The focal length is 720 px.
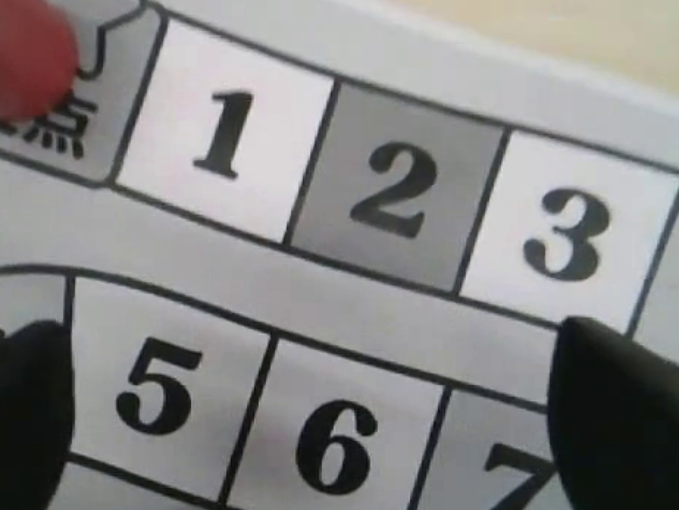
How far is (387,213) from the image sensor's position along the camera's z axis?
188 mm

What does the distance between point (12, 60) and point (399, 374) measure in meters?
0.12

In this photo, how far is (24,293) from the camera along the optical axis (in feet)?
0.59

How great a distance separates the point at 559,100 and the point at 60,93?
127mm

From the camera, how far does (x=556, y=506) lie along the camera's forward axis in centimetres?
19.4

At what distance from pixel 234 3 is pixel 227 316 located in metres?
0.08

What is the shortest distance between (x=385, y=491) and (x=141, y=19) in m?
0.14

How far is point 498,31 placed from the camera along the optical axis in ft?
0.62

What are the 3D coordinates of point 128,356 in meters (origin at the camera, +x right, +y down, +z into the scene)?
(-0.054, 0.026, 0.183)

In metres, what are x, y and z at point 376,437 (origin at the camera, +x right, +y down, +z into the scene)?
(0.009, 0.046, 0.189)

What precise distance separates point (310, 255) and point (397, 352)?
0.03 meters

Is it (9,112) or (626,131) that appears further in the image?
(626,131)

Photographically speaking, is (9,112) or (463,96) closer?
(9,112)

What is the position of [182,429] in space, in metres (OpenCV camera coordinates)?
(-0.040, 0.044, 0.185)

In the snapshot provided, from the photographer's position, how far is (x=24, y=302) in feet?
0.59

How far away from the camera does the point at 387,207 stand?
188 millimetres

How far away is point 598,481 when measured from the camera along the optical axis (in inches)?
4.26

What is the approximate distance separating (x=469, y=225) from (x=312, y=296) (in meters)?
0.04

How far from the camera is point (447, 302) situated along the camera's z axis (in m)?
0.19

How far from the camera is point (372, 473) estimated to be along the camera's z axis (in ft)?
0.62
